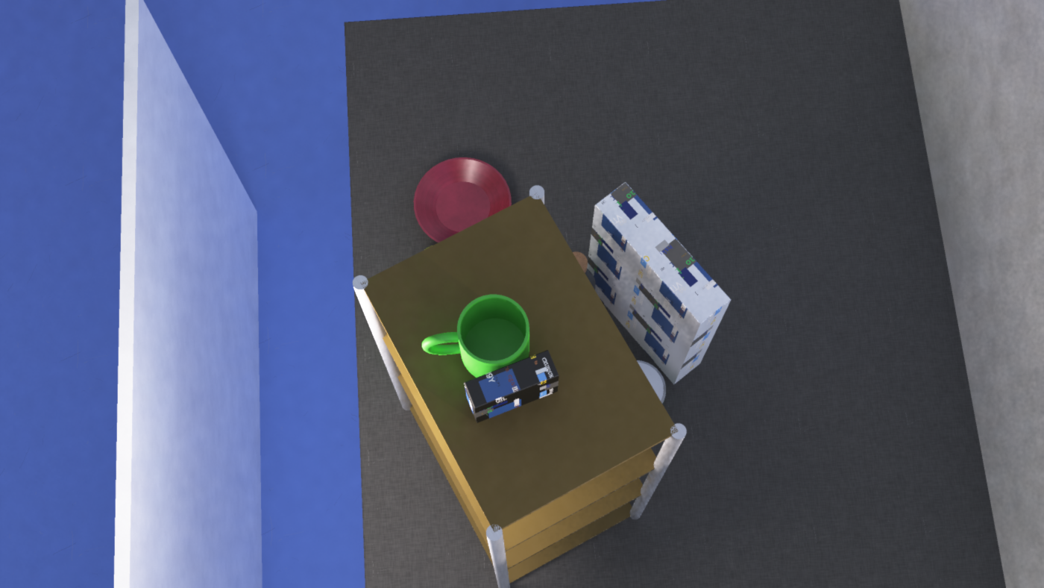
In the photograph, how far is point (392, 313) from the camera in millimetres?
1364

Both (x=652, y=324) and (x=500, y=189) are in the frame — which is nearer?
(x=652, y=324)

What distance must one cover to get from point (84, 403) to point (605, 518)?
135.4cm

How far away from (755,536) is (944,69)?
73.1 cm

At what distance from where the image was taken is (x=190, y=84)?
2.960m

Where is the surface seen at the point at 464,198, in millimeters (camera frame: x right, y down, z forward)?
(-88, -144, 2007)

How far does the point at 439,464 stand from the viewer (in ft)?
6.166

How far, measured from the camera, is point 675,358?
71.68 inches

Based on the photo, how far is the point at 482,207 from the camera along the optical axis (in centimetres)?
200.3

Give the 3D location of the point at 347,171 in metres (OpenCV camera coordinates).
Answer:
(-0.383, -0.269, 2.894)

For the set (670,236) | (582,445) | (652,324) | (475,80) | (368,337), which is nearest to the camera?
(582,445)

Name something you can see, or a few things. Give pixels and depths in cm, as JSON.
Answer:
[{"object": "plate", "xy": [458, 196], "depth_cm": 200.9}]

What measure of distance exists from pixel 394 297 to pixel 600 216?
0.406m

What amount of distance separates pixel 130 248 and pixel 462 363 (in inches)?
28.82

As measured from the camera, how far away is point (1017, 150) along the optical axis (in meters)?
1.683

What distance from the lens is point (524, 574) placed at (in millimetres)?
1832

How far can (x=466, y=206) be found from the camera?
200.4 centimetres

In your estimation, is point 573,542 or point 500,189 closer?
point 573,542
